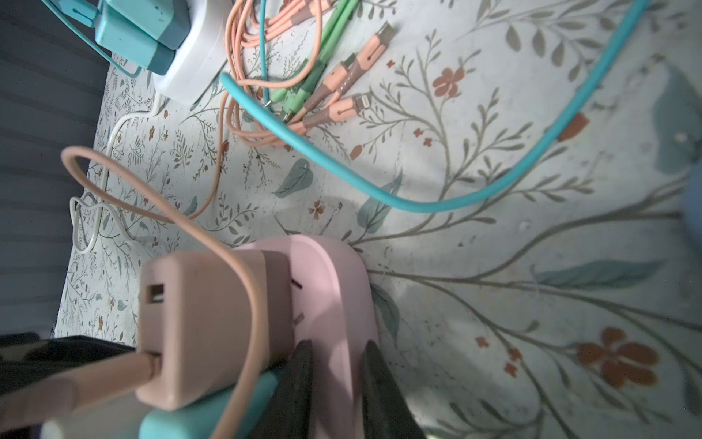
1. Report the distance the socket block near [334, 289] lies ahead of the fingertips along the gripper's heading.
12 mm
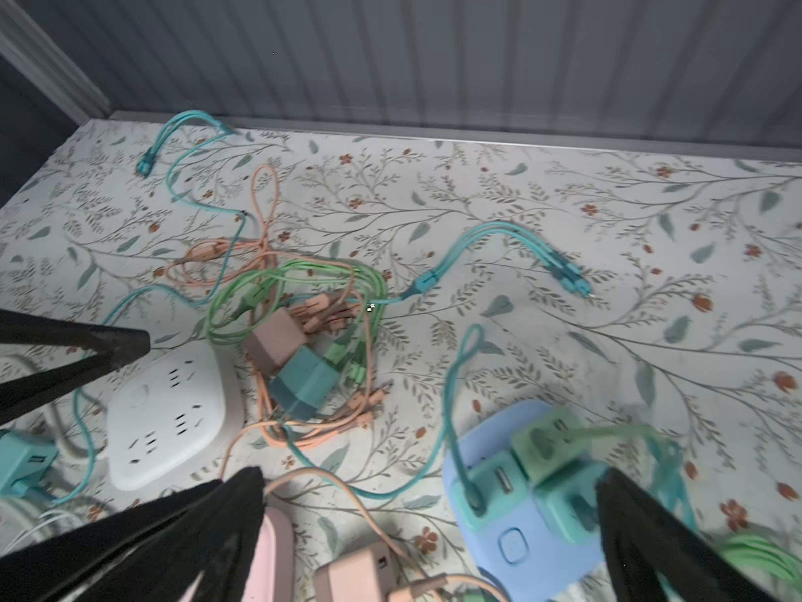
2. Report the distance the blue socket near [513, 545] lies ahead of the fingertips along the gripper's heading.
59 mm
